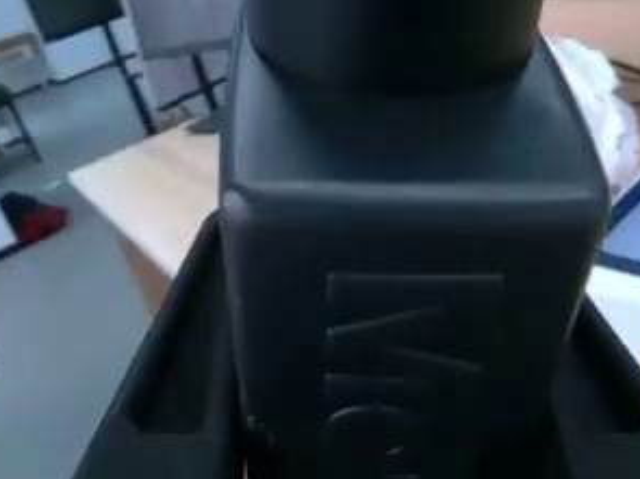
Operator: Any idea how far pixel (200, 449) is from pixel (183, 209), in inches? Return JSON.
Robot: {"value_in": 30.3}
Operator: From the camera's point of view, how much farther is pixel (183, 29) than pixel (521, 250), in inches? Return JSON.
Robot: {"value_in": 44.2}
Operator: How much extra depth does pixel (183, 209) have over pixel (259, 339), in inches? Return JSON.
Robot: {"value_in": 29.9}
Operator: pixel (552, 438) further than 1.9 inches from cam
Return JSON.
Robot: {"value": true}
Operator: What is the direct line distance between pixel (552, 438) and pixel (417, 408), in inches? Return JSON.
Robot: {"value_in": 0.7}
